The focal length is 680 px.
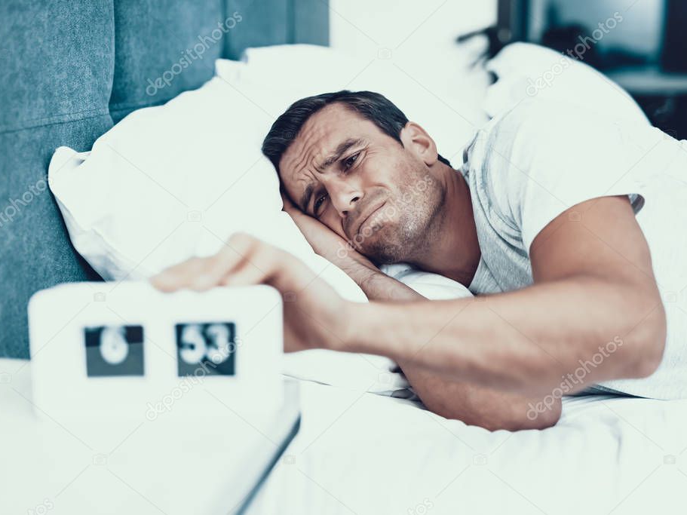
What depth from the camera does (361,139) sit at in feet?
3.95

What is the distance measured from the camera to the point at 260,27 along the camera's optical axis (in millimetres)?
1822

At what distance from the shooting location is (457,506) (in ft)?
2.16

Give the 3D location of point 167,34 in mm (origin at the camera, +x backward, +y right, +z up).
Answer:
(-1277, -330, 420)

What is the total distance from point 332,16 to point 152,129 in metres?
1.48

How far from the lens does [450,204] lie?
124 cm

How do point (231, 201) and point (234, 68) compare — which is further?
point (234, 68)

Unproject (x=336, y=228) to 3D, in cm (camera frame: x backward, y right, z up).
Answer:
(-119, -1, 5)

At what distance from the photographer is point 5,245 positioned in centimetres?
79

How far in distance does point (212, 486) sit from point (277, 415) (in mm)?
110

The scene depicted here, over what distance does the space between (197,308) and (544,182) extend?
48 centimetres

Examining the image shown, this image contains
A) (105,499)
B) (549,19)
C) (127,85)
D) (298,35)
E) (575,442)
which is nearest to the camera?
(105,499)

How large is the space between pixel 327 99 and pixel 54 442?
2.93 ft

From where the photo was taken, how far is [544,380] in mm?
620

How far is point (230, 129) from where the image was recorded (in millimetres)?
1142

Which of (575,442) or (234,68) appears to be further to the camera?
(234,68)

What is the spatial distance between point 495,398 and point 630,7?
2.07 meters

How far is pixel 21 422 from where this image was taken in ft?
1.89

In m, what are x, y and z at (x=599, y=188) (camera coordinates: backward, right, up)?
(-0.79, 0.30, 0.08)

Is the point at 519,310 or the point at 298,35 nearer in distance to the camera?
the point at 519,310

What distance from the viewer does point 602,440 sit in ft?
2.49

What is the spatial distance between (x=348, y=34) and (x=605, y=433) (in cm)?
184

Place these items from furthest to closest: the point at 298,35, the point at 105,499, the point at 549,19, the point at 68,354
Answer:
the point at 549,19 > the point at 298,35 > the point at 68,354 > the point at 105,499
